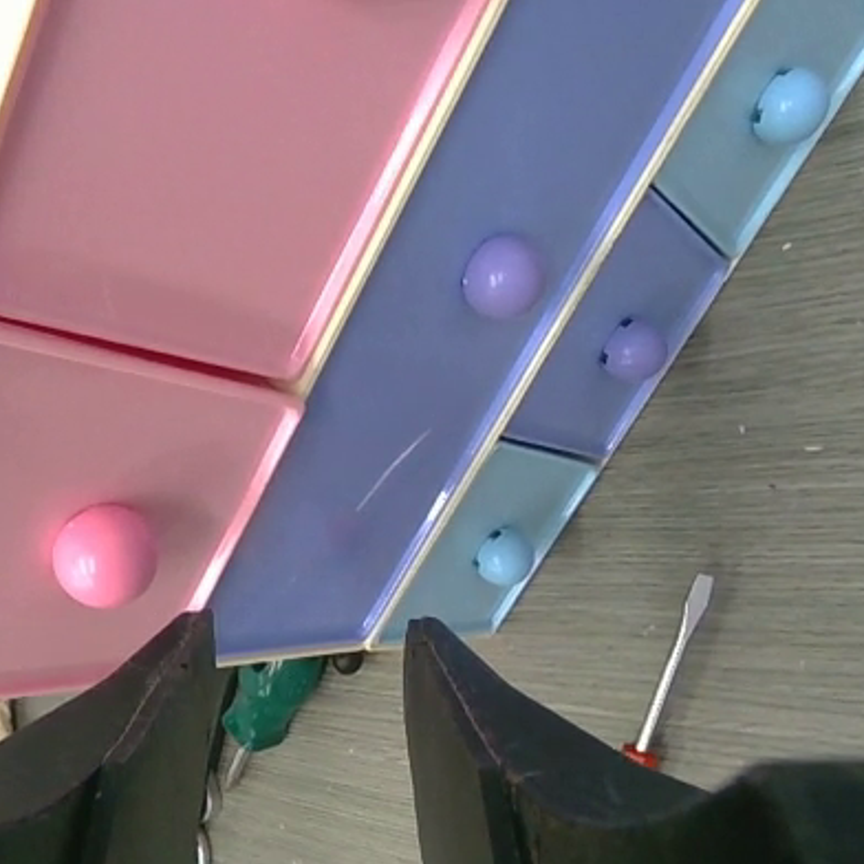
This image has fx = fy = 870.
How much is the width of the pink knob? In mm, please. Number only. 18
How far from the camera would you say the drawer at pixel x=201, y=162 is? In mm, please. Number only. 137
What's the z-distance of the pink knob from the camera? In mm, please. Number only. 157
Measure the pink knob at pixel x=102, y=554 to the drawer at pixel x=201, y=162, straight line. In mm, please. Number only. 69
